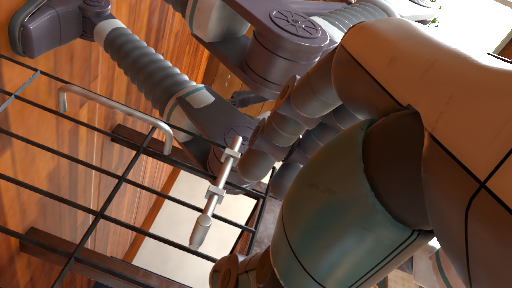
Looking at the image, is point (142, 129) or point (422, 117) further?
point (142, 129)

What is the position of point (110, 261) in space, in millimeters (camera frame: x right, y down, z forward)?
(-405, 327, 1105)

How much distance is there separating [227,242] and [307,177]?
10.594ft

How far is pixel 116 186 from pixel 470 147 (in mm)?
264

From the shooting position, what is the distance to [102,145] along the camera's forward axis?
142.3 centimetres

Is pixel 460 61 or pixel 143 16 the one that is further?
pixel 143 16

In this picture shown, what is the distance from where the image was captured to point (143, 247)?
2.97m

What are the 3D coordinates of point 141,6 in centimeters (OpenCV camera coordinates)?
(-36.1, -43.3, 125.0)

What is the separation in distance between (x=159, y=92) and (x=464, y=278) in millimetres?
665

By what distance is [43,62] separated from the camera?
83.6 centimetres

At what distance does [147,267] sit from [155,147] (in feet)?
5.63

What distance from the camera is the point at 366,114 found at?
0.13m

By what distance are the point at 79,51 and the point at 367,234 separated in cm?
101.8

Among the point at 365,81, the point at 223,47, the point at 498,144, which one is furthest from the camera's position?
the point at 223,47

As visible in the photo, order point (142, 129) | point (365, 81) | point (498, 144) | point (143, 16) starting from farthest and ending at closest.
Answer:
point (142, 129), point (143, 16), point (365, 81), point (498, 144)

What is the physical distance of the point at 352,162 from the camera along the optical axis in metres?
0.10

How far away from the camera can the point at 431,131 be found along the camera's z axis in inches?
3.45

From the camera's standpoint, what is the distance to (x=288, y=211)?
11.4cm

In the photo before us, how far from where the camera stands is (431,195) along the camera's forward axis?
83mm

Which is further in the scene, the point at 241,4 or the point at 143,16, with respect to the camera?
the point at 143,16

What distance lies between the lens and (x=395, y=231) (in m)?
0.10

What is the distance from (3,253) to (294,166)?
1.06 m

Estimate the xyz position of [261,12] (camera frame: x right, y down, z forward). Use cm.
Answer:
(0.7, -16.7, 50.4)
